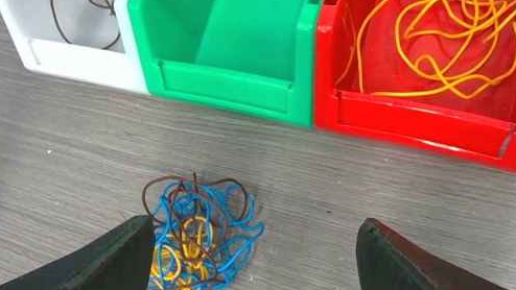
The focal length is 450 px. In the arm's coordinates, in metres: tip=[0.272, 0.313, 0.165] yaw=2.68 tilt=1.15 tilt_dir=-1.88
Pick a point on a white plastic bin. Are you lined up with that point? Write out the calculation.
White plastic bin: at (79, 63)
Where the gripper would land, going straight down: (332, 257)
Offset right in the image ≈ -0.171 m
Offset up in the image ≈ 0.143 m
Image right, in the arm's axes = (cos(yaw), sin(yaw)) = (cos(2.68), sin(2.68)) = (-0.895, 0.445)
Image up, in the arm's axes = (-sin(yaw), cos(yaw)) = (-0.445, -0.895)
Move = offset right × image right + offset up × image up = -0.171 × (-0.895, 0.445) + 0.143 × (-0.445, -0.895) = (0.089, -0.204) m
Goal = tip + move = (0.272, 0.313) + (0.089, -0.204) = (0.361, 0.109) m
Distance to move = √(0.089² + (-0.204)²) = 0.223 m
Lined up (within 0.02 m)? 0.223 ≥ 0.02, so no
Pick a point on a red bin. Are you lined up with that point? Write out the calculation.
Red bin: at (486, 128)
Where the gripper would land, going straight down: (332, 257)
Offset right in the image ≈ 0.090 m
Offset up in the image ≈ 0.061 m
Image right, in the arm's axes = (cos(yaw), sin(yaw)) = (cos(2.68), sin(2.68)) = (-0.895, 0.445)
Image up, in the arm's axes = (-sin(yaw), cos(yaw)) = (-0.445, -0.895)
Move = offset right × image right + offset up × image up = 0.090 × (-0.895, 0.445) + 0.061 × (-0.445, -0.895) = (-0.108, -0.015) m
Goal = tip + move = (0.272, 0.313) + (-0.108, -0.015) = (0.164, 0.298) m
Distance to move = √((-0.108)² + (-0.015)²) = 0.109 m
Lined up (within 0.02 m)? 0.109 ≥ 0.02, so no
